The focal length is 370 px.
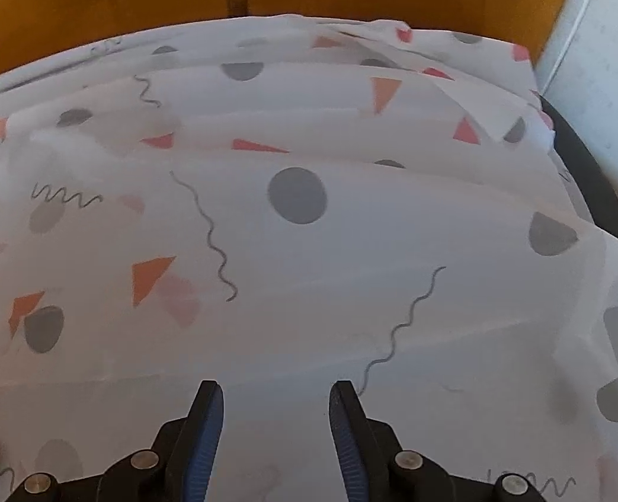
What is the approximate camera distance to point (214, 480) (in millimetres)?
134

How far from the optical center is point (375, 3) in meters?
0.311

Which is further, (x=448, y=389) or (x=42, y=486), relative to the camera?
(x=448, y=389)

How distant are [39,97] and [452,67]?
1.229 ft

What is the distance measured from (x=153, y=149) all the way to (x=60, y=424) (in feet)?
0.553

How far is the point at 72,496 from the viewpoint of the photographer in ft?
0.180

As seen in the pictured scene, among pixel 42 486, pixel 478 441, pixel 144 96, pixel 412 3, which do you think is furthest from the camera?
pixel 412 3

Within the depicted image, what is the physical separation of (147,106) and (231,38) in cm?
12.9

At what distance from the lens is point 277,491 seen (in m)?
0.135

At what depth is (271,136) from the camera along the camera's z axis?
0.787ft

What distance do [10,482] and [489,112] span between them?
409 mm

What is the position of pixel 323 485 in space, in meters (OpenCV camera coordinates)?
(0.009, 0.104, 0.138)

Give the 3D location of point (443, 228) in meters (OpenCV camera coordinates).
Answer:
(0.068, -0.012, 0.176)

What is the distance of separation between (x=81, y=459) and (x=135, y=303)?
0.087m

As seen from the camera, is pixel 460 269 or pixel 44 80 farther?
pixel 44 80

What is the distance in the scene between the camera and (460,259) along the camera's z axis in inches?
7.05

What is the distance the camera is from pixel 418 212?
0.176 metres

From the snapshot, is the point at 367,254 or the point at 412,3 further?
the point at 412,3

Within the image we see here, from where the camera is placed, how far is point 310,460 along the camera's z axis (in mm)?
144

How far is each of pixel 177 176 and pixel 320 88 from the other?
0.121 metres

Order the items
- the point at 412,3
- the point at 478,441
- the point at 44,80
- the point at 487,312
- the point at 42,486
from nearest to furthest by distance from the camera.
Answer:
the point at 42,486
the point at 478,441
the point at 487,312
the point at 44,80
the point at 412,3

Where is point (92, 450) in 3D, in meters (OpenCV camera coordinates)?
(-0.103, 0.094, 0.132)

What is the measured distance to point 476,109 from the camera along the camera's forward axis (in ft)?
0.838
